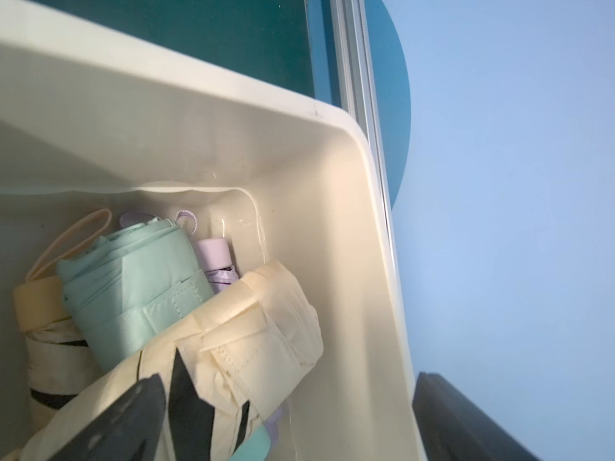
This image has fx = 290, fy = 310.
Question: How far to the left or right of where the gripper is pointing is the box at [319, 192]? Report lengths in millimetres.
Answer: Around 21 mm to the right.

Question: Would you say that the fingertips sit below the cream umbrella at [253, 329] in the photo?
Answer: Yes.

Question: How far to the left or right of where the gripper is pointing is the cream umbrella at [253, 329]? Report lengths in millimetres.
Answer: Around 15 mm to the left.

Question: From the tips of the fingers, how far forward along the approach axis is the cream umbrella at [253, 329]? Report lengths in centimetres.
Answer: Something like 3.2 cm.

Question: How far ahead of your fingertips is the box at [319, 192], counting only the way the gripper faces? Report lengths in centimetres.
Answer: It's 11.8 cm.

